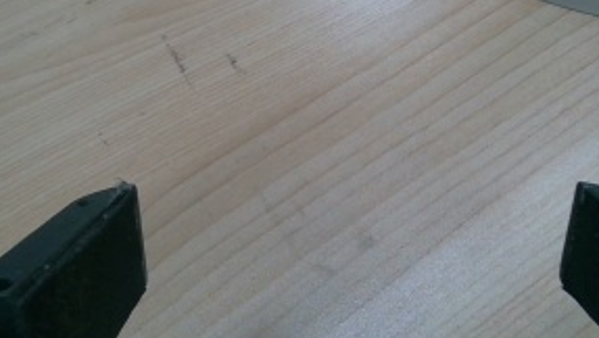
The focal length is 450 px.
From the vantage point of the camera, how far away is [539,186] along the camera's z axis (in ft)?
0.474

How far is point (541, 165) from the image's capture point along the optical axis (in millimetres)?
148

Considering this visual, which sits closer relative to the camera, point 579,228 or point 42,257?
point 42,257

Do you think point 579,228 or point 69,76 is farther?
point 69,76

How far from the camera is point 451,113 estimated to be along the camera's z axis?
16.5 cm

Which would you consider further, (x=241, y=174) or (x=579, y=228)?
(x=241, y=174)

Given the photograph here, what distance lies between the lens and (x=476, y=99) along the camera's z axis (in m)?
0.166

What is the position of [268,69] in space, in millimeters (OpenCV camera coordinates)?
(-13, -41, 190)

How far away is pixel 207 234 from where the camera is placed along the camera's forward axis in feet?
0.502

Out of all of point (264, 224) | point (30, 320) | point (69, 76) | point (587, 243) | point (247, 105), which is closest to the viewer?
point (30, 320)

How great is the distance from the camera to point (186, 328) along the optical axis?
0.137m

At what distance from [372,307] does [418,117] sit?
72mm

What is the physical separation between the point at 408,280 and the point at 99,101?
0.148 metres

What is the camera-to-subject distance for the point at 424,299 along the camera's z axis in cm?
13.1

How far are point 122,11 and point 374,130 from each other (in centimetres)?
14.7

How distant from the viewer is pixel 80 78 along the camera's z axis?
20.5cm

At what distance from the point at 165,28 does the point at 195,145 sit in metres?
0.074

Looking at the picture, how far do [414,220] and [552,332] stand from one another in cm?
4.9

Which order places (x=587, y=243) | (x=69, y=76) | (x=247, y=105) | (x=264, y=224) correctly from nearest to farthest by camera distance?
1. (x=587, y=243)
2. (x=264, y=224)
3. (x=247, y=105)
4. (x=69, y=76)

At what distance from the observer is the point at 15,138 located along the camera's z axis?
7.50 inches

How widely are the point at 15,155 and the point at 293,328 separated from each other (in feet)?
0.450

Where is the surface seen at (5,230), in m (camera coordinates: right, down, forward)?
(-0.109, 0.023, 0.166)

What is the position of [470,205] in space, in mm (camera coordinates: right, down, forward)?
(55, 12, 145)
